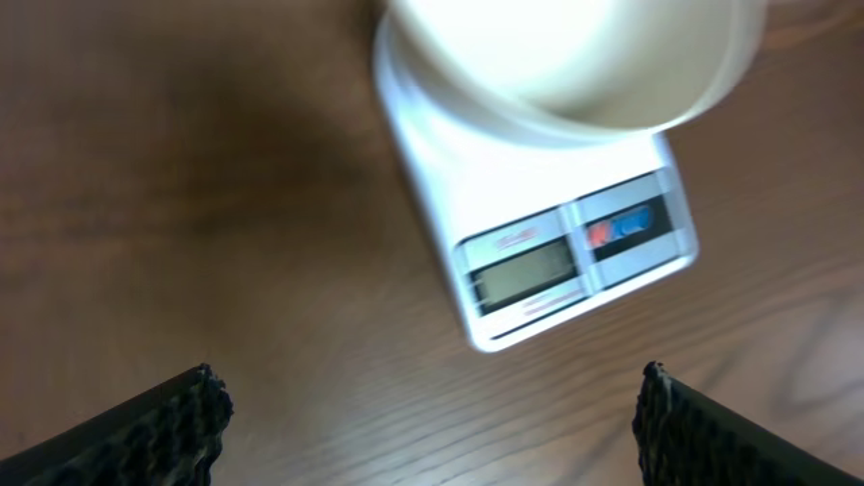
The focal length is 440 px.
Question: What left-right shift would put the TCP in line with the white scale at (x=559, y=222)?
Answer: Should be 7.0 cm right.

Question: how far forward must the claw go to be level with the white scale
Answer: 15.9 cm along the approach axis.

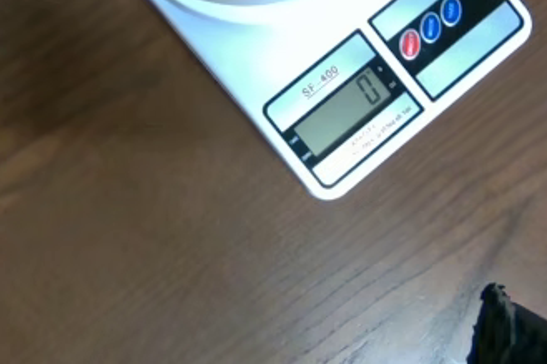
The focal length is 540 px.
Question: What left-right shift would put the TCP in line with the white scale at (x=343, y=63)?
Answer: Should be 6.3 cm right.

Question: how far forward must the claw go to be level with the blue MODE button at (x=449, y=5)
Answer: 22.0 cm along the approach axis.

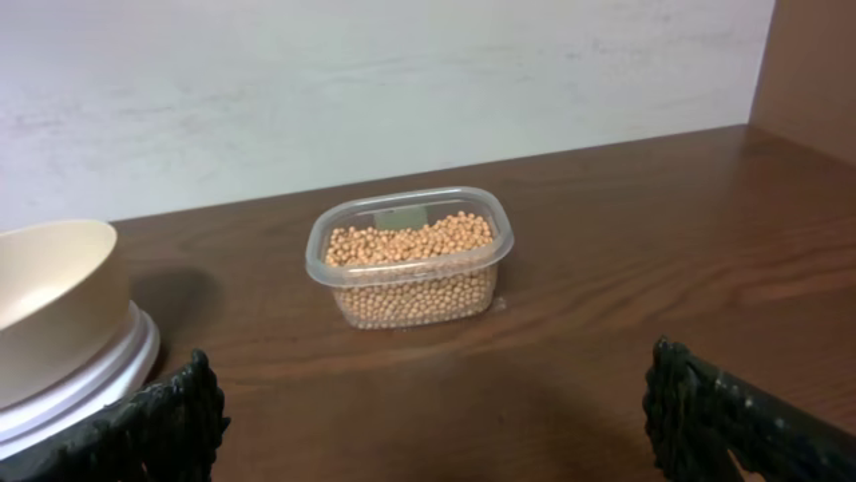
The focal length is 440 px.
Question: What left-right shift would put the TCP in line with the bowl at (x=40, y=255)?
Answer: Should be 31.8 cm left.

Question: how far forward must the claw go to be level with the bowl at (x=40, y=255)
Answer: 24.3 cm along the approach axis.

